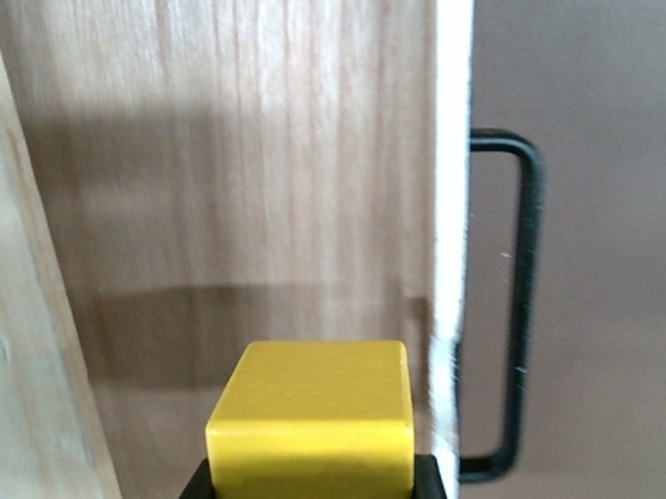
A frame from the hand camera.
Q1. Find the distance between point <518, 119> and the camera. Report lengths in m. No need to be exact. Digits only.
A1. 0.34

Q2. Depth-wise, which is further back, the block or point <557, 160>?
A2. point <557, 160>

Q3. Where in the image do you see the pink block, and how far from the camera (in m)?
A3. Not in frame.

